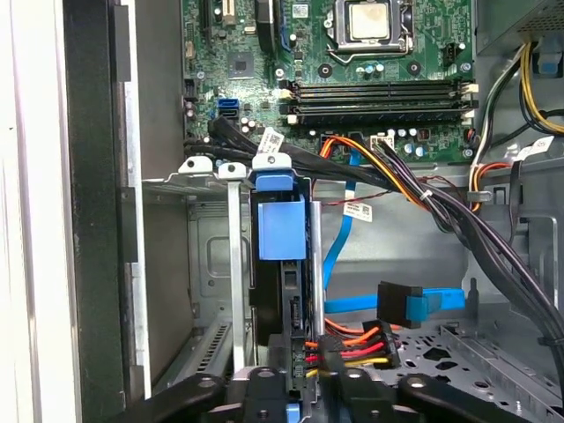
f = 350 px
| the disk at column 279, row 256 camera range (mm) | 158 |
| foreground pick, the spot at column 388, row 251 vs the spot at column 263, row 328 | spot at column 263, row 328 |
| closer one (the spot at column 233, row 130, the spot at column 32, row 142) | spot at column 233, row 130 |
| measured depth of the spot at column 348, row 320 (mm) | 320 |
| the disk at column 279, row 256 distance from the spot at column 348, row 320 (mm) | 189 |
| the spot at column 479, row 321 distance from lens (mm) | 300 |
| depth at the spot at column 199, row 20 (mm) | 293 |
